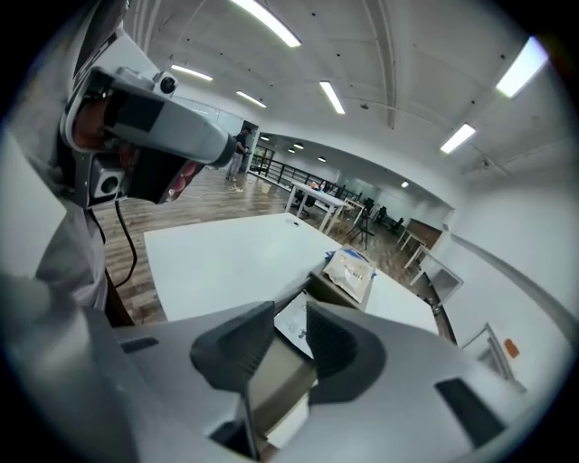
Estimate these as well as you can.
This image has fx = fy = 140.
The photo places the tan packet at (352, 270) at a depth of 0.253 m.
Relative to the camera, the surface at (205, 156) sits at a depth of 0.074 m.
As far as I can tell, the white packet at (292, 325) is 0.186 m from the camera.
The surface at (181, 183) appears at a camera distance of 0.104 m.
Taking depth into account, the surface at (181, 183) and the surface at (254, 283) are 0.212 m apart.
Between the surface at (360, 246) and the surface at (304, 118), the more distant from the lens is the surface at (304, 118).
Depth-wise, of the surface at (195, 292) and the surface at (254, 283), the nearer is the surface at (195, 292).
